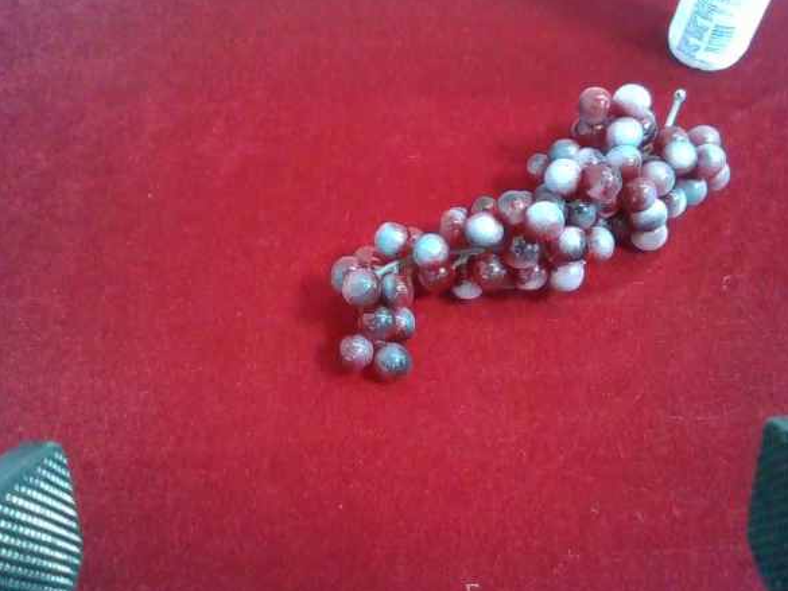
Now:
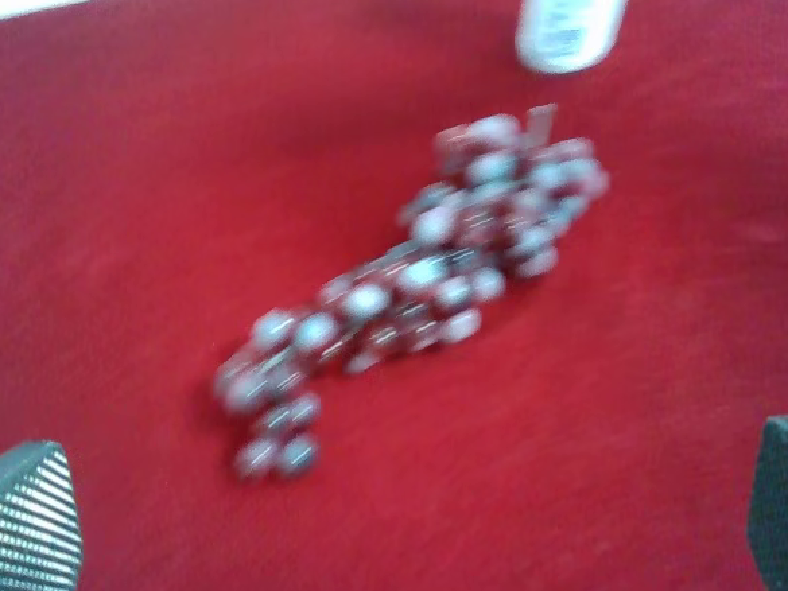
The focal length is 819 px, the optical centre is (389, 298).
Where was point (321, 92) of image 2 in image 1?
[464, 43]
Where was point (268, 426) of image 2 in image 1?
[371, 327]
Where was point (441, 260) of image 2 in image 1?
[561, 208]
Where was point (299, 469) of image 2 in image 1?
[392, 373]
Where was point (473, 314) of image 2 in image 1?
[583, 269]
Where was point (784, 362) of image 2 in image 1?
out of view
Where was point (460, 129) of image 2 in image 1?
[603, 91]
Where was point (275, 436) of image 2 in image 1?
[374, 338]
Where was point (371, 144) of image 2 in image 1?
[505, 99]
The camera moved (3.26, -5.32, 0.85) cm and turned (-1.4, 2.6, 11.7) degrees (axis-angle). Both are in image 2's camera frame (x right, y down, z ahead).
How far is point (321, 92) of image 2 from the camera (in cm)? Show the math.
Same point in image 1: (464, 43)
Lens distortion: small
With the camera's turn undone = (464, 43) rotated by (1.4, -2.6, -11.7) degrees = (372, 15)
Shift in y = 15 - 92 = -77 px
Pixels from centre = 15 - 298 = -283 px
Depth = (focal length × move down - pixels from centre × move ahead) / shift = (819 × (-5.32) - (-283) × 0.85) / (-77) = (-4357.08 - (-240.55)) / (-77) = -4116.53 / (-77) = 53.5 cm
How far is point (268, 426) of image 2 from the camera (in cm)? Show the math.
Same point in image 1: (371, 327)
Lens distortion: small
With the camera's turn undone = (371, 327) rotated by (1.4, -2.6, -11.7) degrees = (338, 314)
Shift in y = 314 - 426 = -112 px
Pixels from centre = 314 - 298 = 16 px
Depth = (focal length × move down - pixels from centre × move ahead) / shift = (819 × (-5.32) - 16 × 0.85) / (-112) = (-4357.08 - 13.6) / (-112) = -4370.68 / (-112) = 39.0 cm
